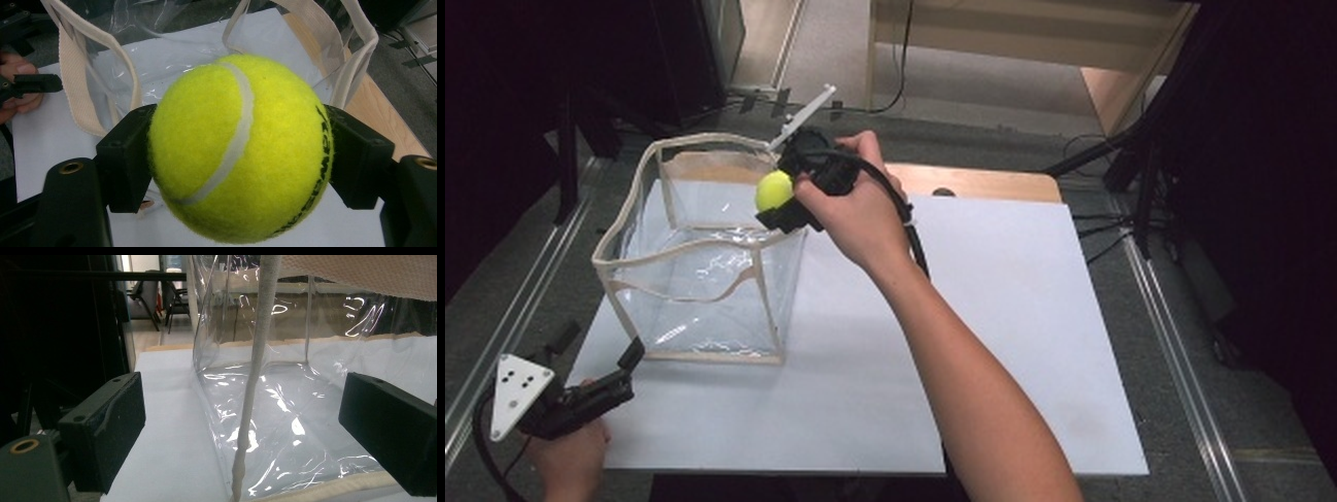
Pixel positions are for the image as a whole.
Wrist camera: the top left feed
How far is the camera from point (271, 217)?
0.213 feet

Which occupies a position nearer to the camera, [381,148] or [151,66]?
[381,148]

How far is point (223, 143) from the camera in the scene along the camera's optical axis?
0.063 meters

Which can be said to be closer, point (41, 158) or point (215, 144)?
point (215, 144)

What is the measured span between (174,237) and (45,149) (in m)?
0.226

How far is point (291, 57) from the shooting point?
40.4cm

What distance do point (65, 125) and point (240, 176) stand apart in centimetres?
36.6

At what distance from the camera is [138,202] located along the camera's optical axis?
0.080 metres

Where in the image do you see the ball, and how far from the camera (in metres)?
(239,149), 0.062 metres

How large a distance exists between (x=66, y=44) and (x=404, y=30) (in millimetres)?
1639

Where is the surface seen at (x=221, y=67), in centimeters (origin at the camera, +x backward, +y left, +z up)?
(-7.6, -0.1, 1.9)

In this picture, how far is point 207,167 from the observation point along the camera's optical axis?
6.4 cm

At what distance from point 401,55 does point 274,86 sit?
1.578 m

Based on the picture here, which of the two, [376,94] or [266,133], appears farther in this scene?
[376,94]

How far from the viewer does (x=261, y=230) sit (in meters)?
0.067

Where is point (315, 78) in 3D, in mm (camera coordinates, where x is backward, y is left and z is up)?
(-388, -170, 77)

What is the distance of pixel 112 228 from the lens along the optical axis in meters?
0.288

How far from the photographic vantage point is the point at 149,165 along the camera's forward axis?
0.283 ft
